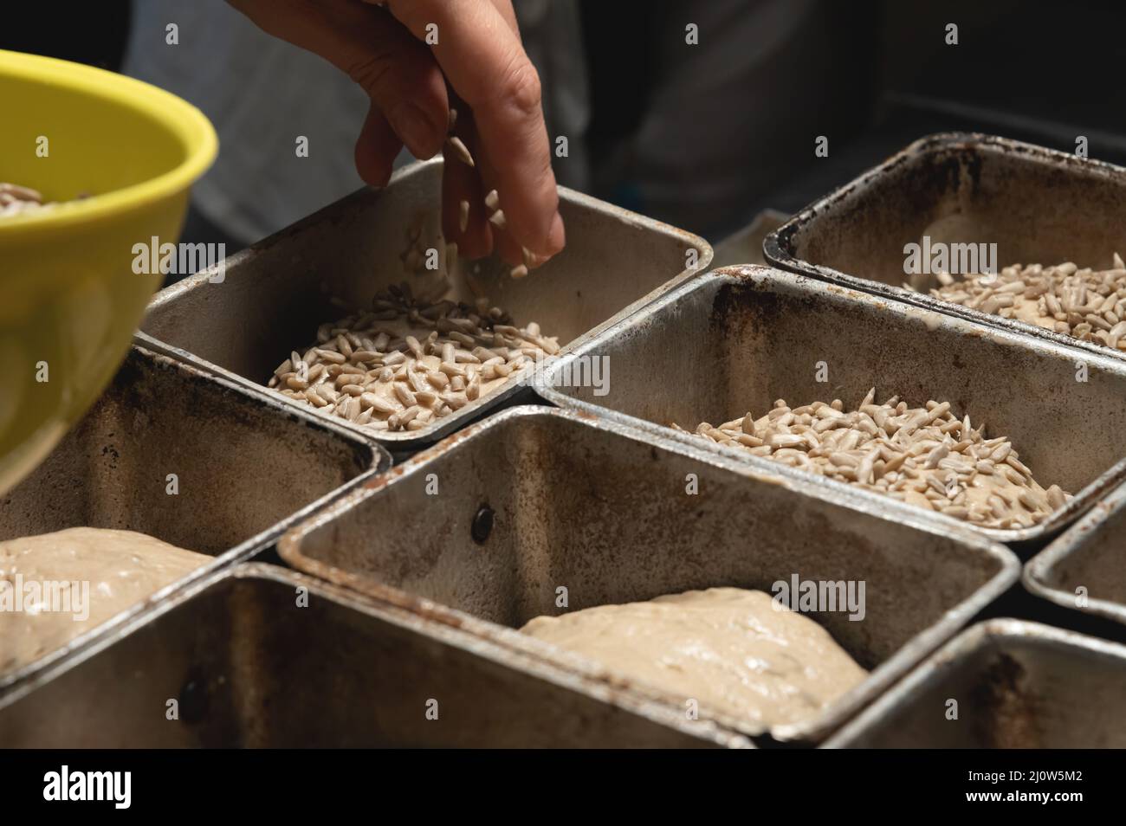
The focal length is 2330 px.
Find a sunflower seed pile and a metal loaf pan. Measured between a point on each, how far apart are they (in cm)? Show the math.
Sunflower seed pile: at (899, 454), depth ~ 67.5 cm
Metal loaf pan: at (638, 543), depth ~ 66.2 cm
Offset in the image plane ~ 8.0 cm
Depth offset = 67.5 - 66.2 = 1.3 cm
Distance = sqrt(offset in the image plane**2 + depth offset**2) = sqrt(8.0**2 + 1.3**2) = 8.1 cm
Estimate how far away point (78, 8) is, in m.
0.91
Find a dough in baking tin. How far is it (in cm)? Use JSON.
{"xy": [714, 652], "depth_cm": 60.1}
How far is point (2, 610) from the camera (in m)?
0.61
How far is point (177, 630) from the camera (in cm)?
58.6
